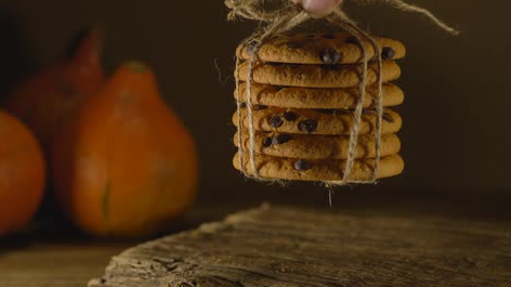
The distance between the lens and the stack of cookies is 485 mm.
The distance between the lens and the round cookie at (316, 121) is 487 mm.
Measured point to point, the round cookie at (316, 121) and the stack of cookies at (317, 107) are 5 mm apart.
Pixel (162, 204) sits 668 mm from the camera.
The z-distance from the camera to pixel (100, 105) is 665 mm.
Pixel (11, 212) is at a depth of 652 mm.
